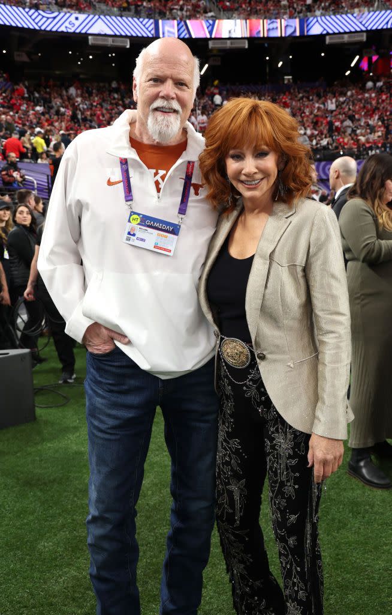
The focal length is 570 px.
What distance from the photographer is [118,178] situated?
5.19ft

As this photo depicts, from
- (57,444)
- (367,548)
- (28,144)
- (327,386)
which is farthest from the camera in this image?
(28,144)

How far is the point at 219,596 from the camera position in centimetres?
207

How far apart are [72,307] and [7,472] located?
1.92m

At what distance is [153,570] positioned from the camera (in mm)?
2221

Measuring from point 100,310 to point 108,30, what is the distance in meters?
25.0

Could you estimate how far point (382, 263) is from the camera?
109 inches

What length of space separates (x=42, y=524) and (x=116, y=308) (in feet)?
4.95

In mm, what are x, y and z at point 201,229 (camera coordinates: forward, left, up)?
(1642, -16, 226)

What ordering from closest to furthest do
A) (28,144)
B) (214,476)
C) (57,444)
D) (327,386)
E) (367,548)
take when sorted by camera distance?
(327,386)
(214,476)
(367,548)
(57,444)
(28,144)

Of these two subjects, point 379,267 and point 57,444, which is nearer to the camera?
point 379,267

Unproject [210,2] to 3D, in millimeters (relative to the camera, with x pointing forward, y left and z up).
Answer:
(26641, -659, 14239)

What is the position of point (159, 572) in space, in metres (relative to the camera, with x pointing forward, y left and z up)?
(2.21, 0.14, -1.03)

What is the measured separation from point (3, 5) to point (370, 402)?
22820mm

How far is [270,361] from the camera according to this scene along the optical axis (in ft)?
4.91

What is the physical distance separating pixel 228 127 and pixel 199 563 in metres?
1.28

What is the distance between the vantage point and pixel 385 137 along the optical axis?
765 inches

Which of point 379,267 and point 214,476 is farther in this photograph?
point 379,267

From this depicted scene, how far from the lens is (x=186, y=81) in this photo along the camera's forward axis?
1594 millimetres

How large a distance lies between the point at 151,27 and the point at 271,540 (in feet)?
83.8

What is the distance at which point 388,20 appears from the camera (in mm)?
24359

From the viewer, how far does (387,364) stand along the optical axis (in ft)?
9.34

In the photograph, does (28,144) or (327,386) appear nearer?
(327,386)
